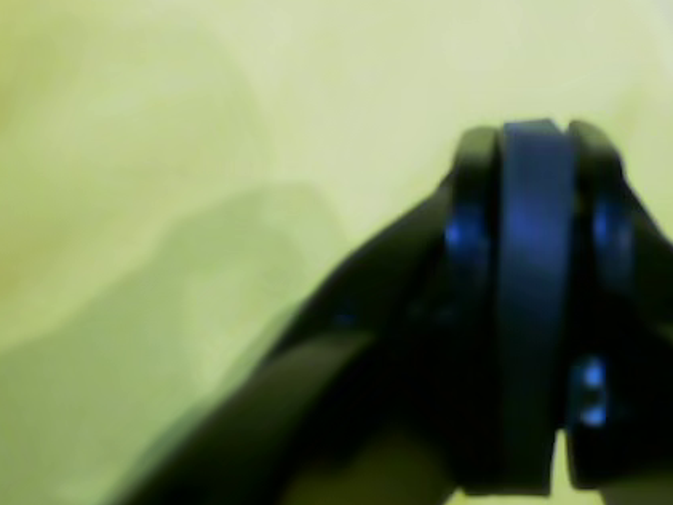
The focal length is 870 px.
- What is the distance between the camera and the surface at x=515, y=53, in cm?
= 19.9
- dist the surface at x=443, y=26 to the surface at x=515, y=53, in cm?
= 1.8
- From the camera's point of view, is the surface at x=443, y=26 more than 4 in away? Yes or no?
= yes
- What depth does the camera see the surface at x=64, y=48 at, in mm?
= 174
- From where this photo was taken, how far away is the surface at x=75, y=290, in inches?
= 6.5
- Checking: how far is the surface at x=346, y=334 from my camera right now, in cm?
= 8.6
